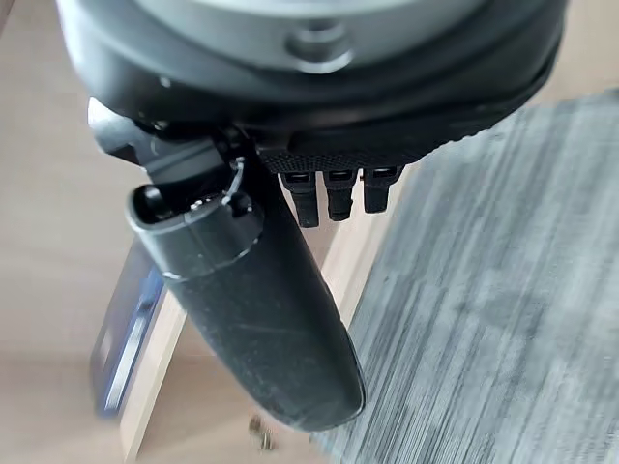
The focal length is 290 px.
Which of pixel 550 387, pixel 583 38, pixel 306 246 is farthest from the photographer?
pixel 550 387

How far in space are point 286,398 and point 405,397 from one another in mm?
683

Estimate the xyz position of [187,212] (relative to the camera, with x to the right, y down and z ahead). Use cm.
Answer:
(-2.6, -0.7, 6.5)

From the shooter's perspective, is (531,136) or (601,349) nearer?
(601,349)

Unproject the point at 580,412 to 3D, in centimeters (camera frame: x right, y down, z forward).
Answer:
(42.9, 26.4, 45.0)

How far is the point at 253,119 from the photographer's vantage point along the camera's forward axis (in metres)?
0.058

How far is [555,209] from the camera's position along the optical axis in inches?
21.64

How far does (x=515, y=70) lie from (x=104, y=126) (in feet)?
0.268

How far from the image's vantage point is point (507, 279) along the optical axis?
57.5cm

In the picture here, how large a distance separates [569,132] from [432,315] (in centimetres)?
44.8

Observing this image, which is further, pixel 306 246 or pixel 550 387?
pixel 550 387

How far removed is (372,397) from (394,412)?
0.194 feet

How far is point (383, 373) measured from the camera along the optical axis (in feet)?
2.307

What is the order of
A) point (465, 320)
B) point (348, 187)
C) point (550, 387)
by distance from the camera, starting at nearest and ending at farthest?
1. point (348, 187)
2. point (550, 387)
3. point (465, 320)

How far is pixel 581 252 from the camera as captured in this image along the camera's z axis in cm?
50.5

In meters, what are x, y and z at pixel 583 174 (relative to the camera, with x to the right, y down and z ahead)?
(0.508, -0.123, 0.533)

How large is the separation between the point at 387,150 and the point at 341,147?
0.012m

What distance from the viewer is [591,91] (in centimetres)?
47.0

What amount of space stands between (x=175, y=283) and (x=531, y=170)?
73.8 centimetres

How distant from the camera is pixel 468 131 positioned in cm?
6.5

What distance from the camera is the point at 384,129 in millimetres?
63

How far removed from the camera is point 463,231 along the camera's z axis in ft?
2.165

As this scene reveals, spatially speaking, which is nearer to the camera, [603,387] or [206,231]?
[206,231]
